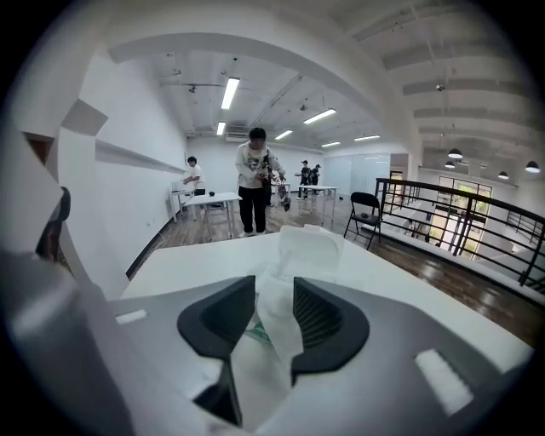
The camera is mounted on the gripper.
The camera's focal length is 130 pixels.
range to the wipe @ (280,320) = 10.9 cm
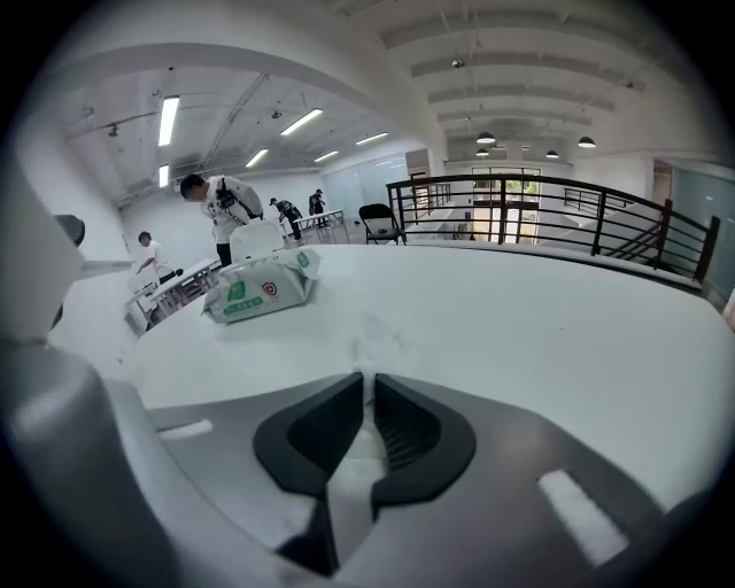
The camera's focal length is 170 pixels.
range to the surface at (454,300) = 19.3 cm
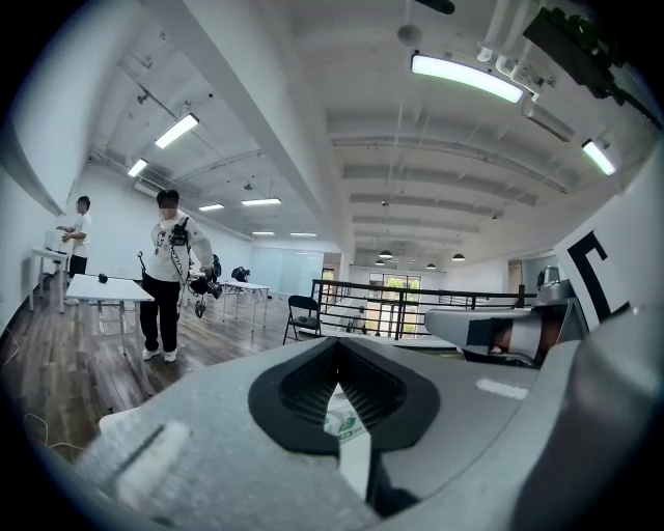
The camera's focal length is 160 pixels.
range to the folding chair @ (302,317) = 215.2 cm
